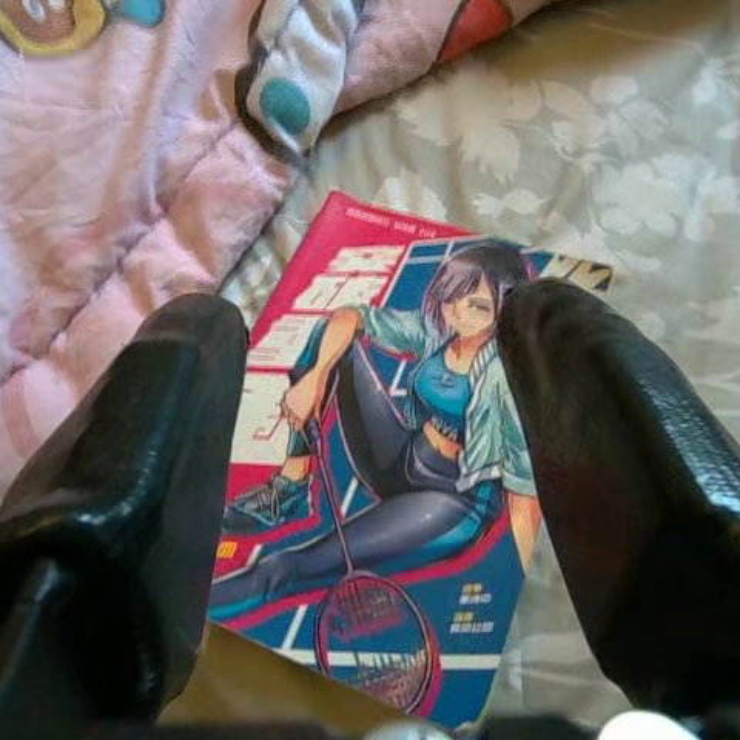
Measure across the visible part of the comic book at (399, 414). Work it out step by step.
Physical size ≈ 19.7 cm
Edge pixels: (326, 673), (453, 227)
Size in the image = √((453 - 326)² + (673 - 227)²) = 464 px
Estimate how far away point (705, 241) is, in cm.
30.1
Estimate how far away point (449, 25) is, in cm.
33.6
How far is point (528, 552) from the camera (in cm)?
22.4
